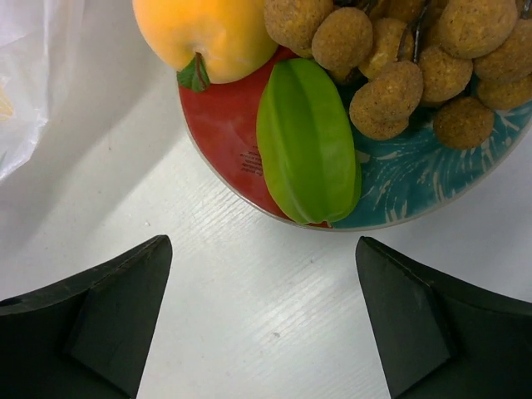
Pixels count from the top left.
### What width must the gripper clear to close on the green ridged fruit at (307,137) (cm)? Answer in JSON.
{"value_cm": 4.7}

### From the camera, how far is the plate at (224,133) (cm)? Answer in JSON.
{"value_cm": 20.7}

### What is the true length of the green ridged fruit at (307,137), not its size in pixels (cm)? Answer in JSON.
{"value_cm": 8.4}

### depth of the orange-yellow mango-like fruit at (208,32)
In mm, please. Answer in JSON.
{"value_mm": 142}

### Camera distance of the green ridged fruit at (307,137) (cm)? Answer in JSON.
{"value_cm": 15.2}

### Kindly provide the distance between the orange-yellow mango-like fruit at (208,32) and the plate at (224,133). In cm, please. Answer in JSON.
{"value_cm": 7.2}

